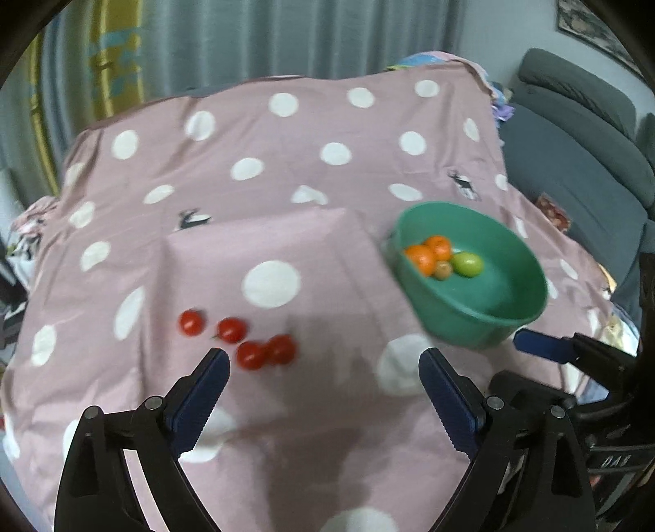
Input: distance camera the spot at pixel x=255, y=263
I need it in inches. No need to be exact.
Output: ~12 in.
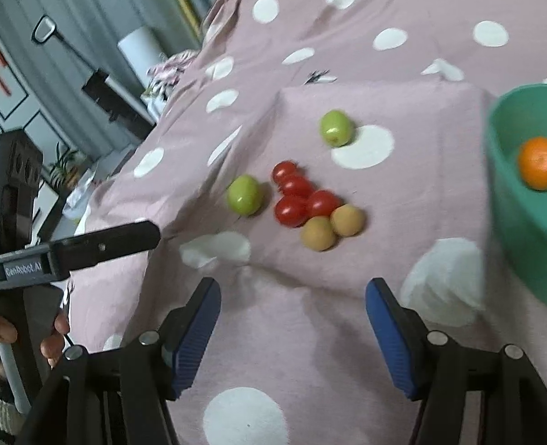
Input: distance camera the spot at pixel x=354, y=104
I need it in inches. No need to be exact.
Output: ~12 in.
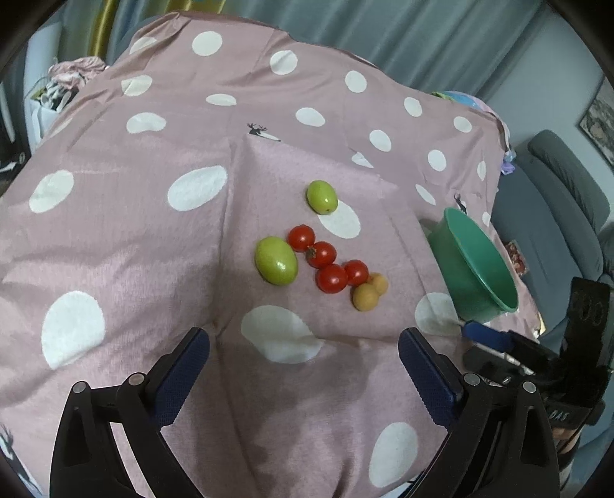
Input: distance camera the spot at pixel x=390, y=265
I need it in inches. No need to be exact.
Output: ~11 in.
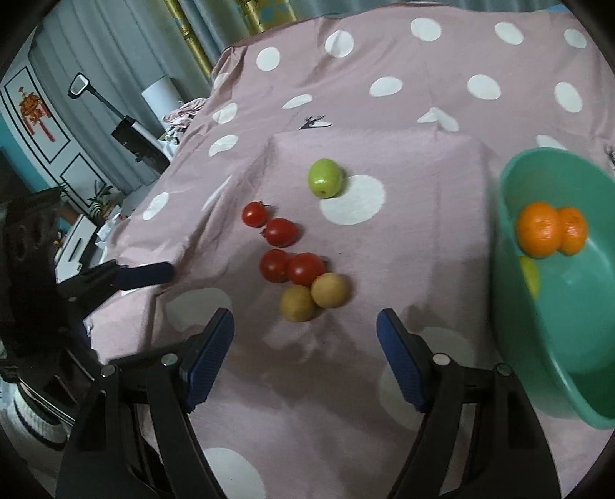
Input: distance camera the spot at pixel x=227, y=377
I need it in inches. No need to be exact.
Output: ~6 in.
